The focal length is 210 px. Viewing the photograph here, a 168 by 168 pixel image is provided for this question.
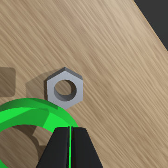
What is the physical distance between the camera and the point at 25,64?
0.19 m

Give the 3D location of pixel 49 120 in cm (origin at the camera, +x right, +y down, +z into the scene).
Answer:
(-3.1, 3.3, 18.4)

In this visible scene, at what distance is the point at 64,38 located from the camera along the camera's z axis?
0.19 meters

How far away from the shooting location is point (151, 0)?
3.003ft

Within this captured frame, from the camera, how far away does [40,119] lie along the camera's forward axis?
0.18m

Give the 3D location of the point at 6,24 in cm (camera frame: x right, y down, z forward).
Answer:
(-6.9, -5.3, 18.0)

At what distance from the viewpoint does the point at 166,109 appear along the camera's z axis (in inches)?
8.57

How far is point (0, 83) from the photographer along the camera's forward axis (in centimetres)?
19.5

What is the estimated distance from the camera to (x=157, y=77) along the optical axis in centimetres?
20.7

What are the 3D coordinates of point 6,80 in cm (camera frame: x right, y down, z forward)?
(-7.4, -0.3, 19.5)

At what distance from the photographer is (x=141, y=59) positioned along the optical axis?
0.20m

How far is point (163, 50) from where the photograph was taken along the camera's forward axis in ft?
0.65
